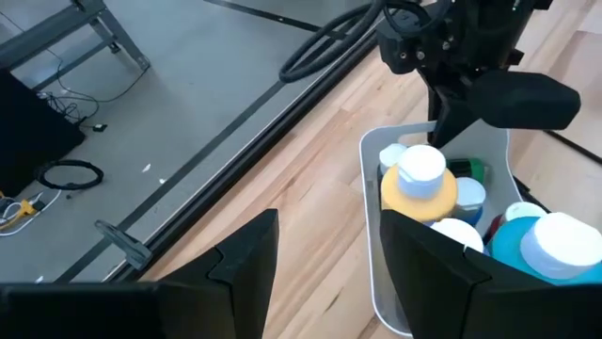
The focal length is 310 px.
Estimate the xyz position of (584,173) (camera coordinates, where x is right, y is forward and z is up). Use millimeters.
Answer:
(300, 322, -2)

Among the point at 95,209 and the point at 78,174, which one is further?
the point at 78,174

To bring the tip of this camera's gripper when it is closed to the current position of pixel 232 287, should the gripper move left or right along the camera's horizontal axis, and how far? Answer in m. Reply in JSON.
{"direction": "left", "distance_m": 0.024}

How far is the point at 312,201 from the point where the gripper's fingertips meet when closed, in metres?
0.27

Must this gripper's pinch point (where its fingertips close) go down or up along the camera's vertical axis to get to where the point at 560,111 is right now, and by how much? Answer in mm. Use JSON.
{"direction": "up", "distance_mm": 58}

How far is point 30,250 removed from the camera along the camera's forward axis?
1.56 meters

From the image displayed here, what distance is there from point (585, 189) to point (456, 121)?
173mm

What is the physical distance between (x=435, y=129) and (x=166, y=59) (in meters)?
2.58

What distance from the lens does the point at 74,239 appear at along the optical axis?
154.1 cm

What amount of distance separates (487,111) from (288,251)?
9.50 inches

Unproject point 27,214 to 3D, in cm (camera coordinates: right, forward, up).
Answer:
(-157.7, 172.2, -24.0)

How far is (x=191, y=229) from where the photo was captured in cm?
39.6

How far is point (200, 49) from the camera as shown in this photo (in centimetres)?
238.5

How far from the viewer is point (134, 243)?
36.8 cm

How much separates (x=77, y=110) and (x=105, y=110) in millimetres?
238

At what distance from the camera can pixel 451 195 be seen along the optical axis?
175 millimetres

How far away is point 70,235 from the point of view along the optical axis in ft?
5.14

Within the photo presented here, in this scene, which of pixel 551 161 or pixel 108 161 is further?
pixel 108 161

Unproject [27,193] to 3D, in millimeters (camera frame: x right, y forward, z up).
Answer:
(-1672, 1825, -129)

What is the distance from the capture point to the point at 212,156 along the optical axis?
1.68 m

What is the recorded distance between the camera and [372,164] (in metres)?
0.33

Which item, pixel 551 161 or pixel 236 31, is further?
pixel 236 31

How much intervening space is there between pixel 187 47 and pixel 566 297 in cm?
279.2

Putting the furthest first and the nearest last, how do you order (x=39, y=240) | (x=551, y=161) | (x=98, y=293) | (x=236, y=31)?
(x=236, y=31) > (x=39, y=240) > (x=551, y=161) > (x=98, y=293)

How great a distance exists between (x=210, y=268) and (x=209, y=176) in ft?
5.25

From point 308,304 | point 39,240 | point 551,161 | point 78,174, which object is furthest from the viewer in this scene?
point 78,174

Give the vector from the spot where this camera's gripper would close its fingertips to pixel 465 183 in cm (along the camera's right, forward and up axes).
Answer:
(11.8, 13.0, 1.0)
